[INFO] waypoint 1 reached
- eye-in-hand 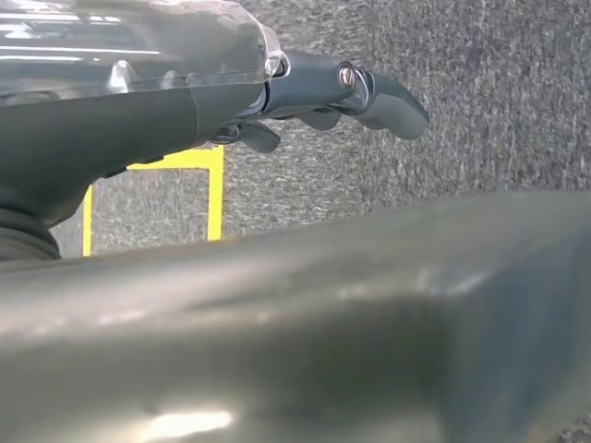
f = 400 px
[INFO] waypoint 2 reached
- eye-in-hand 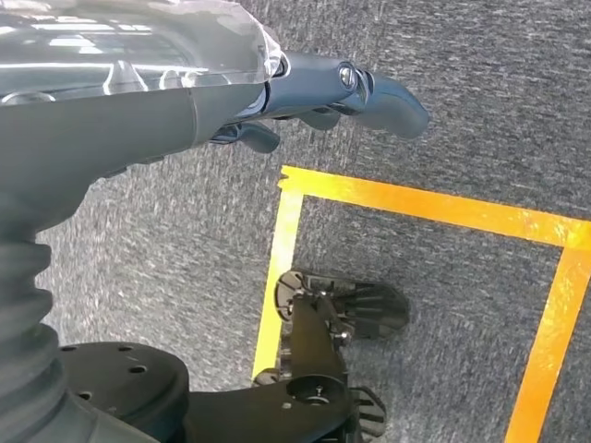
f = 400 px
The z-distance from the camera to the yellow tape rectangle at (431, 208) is 374 mm.
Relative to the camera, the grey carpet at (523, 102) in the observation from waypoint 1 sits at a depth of 315 mm.
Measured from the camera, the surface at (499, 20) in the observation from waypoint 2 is 338 mm away.
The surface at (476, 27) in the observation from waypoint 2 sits 346 mm from the camera.
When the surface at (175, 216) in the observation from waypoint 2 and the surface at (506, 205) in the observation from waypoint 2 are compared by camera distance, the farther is the surface at (175, 216) in the observation from waypoint 2.
